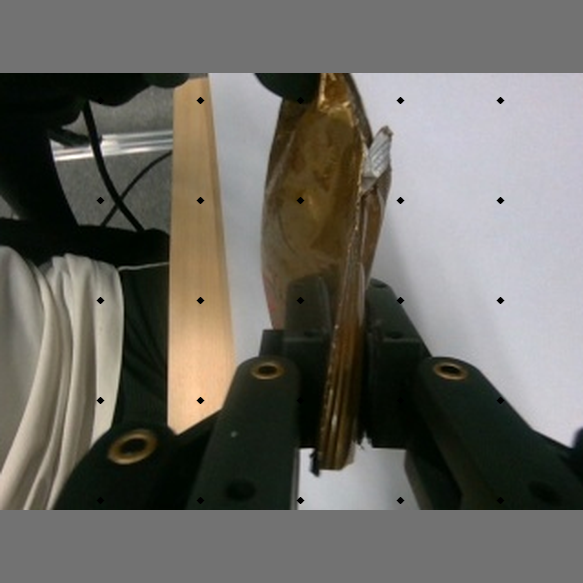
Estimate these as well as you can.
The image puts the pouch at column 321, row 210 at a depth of 11 centimetres.
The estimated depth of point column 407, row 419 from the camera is 8 centimetres.
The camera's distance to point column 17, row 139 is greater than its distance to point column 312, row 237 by 28 centimetres.
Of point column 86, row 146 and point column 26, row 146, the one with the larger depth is point column 86, row 146.
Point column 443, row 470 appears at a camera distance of 7 centimetres.
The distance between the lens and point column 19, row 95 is 35 centimetres.
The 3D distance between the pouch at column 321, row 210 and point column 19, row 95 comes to 37 centimetres.
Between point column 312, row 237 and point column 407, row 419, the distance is 6 centimetres.
